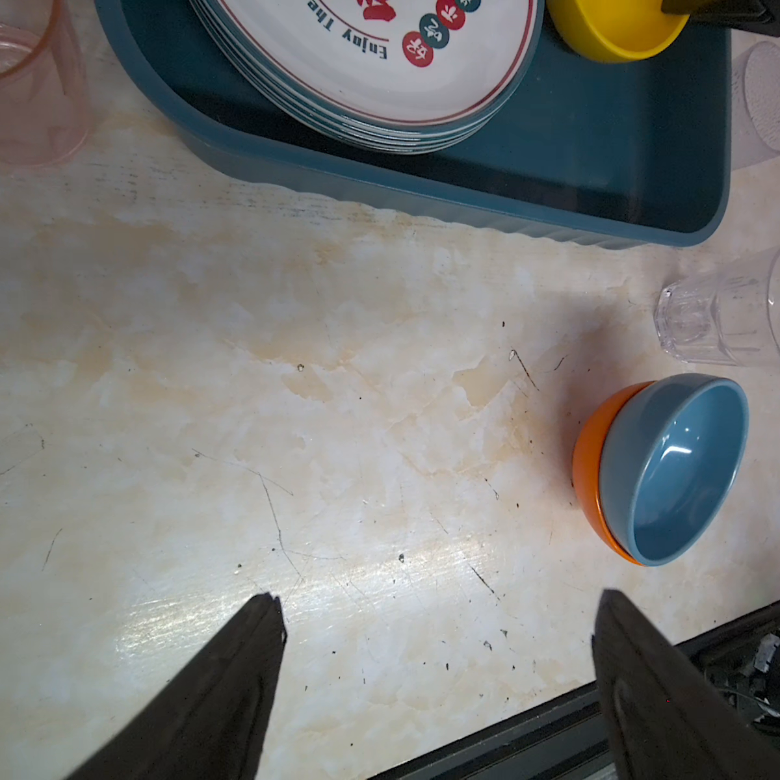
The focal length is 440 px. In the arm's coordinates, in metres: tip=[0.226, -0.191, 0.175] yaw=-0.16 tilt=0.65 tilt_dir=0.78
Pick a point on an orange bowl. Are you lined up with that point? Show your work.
Orange bowl: pixel (588, 466)
Going straight down, the gripper lands at: (305, 482)
Error right in the image ~ 0.164 m
Error up in the image ~ 0.004 m
Image right, in the arm's axes = (cos(yaw), sin(yaw)) = (cos(-0.16), sin(-0.16)) = (0.987, -0.159)
Image up, in the arm's axes = (-sin(yaw), cos(yaw)) = (0.159, 0.987)
Move = error right * image right + error up * image up = 0.164 * (0.987, -0.159) + 0.004 * (0.159, 0.987) = (0.163, -0.022) m
Goal = tip + move = (0.226, -0.191) + (0.163, -0.022) = (0.389, -0.213) m
Distance to move = sqrt(0.163**2 + (-0.022)**2) = 0.164 m
Lined up (within 0.02 m)? 0.164 >= 0.02, so no
